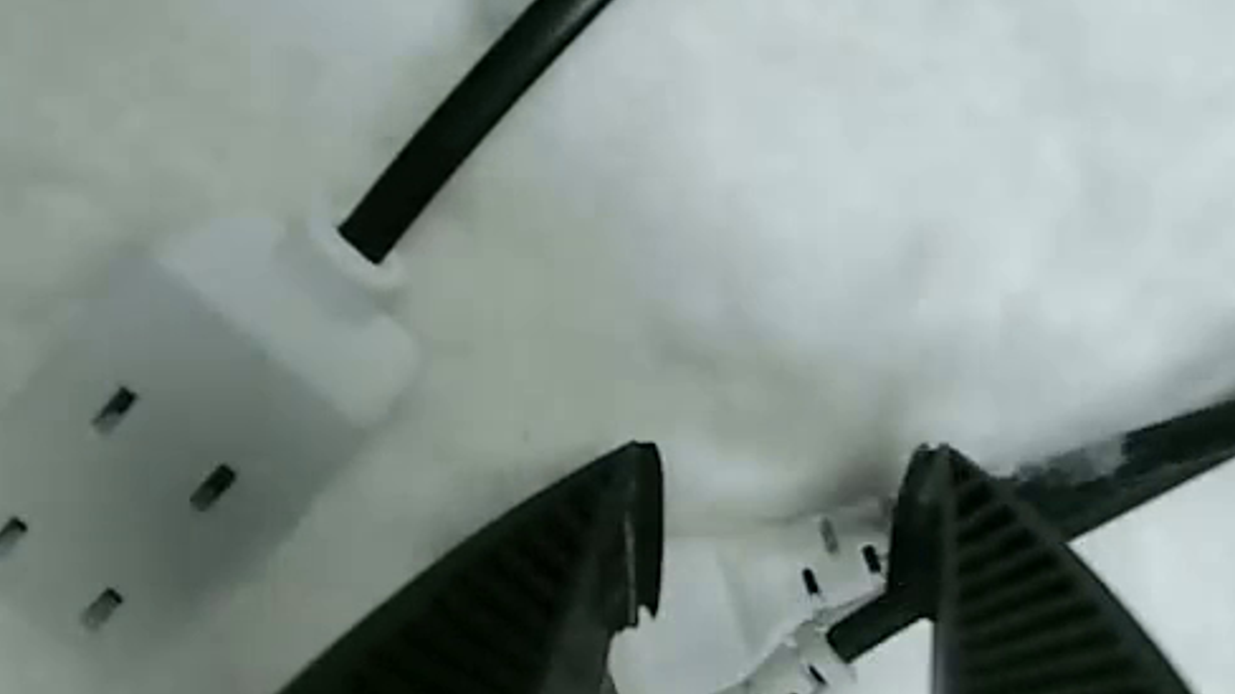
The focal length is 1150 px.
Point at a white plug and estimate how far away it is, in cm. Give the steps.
Location: (229, 371)
Edge pixels: (73, 331), (295, 519)
Apparent size = sqrt((295 - 73)**2 + (519 - 331)**2) = 291 px
True size ~ 3.4 cm
Depth = focal length * true size / apparent size = 1150 * 3.4 / 291 = 13.4 cm
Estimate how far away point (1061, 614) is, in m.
0.100
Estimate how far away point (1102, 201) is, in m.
0.117
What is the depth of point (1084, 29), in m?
0.112
